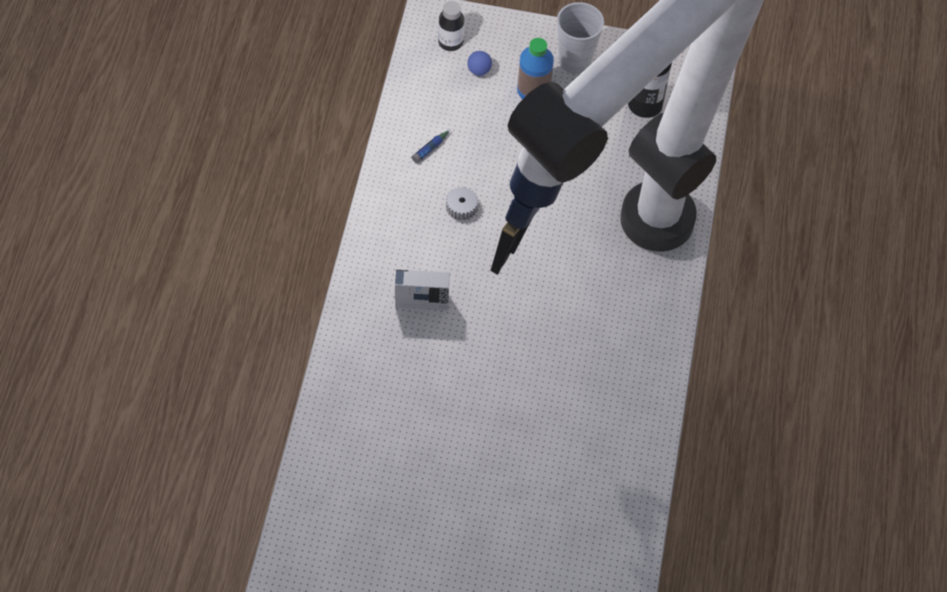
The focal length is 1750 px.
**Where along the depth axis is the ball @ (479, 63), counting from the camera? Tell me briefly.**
I'd estimate 2.97 m.

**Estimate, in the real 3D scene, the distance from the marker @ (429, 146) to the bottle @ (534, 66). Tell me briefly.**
~0.22 m

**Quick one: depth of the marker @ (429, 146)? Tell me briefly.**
Roughly 2.91 m.

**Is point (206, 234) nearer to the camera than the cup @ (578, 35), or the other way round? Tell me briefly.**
The cup @ (578, 35).

